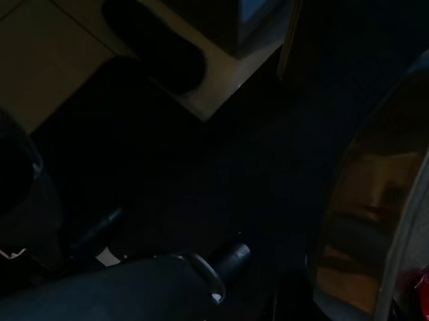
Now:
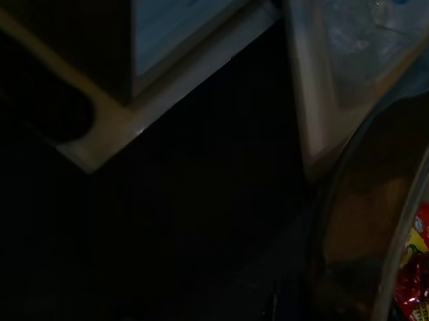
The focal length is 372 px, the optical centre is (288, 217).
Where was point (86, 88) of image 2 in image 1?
[197, 42]
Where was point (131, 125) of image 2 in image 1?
[237, 74]
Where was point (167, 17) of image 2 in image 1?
out of view
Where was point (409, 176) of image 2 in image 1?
on the gripper
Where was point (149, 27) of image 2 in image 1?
out of view
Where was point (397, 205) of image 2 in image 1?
on the gripper
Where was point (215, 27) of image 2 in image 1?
out of view
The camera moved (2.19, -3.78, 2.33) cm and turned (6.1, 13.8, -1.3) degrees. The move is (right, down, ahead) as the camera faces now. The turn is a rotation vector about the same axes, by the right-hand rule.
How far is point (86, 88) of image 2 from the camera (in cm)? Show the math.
Match in image 1: (197, 42)
Lens distortion: small
Corrected for the turn = (197, 42) rotated by (-6.1, -13.8, 1.3) degrees = (105, 72)
Parallax in x = 105 - 86 = 19 px
Pixels from centre = 105 - 288 = -183 px
Depth = (focal length · move right - pixels from centre · move ahead) / parallax = (372 · 2.19 - (-183) · 2.33) / 19 = (814.68 - (-426.39)) / 19 = 1241.07 / 19 = 65.3 cm
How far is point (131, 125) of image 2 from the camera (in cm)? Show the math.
Match in image 1: (237, 74)
Lens distortion: small
Corrected for the turn = (237, 74) rotated by (-6.1, -13.8, 1.3) degrees = (147, 108)
Parallax in y = 108 - 125 = -17 px
Pixels from centre = 108 - 217 = -109 px
Depth = (focal length · move down - pixels from centre · move ahead) / parallax = (372 · (-3.78) - (-109) · 2.33) / (-17) = (-1406.16 - (-253.97)) / (-17) = -1152.19 / (-17) = 67.8 cm
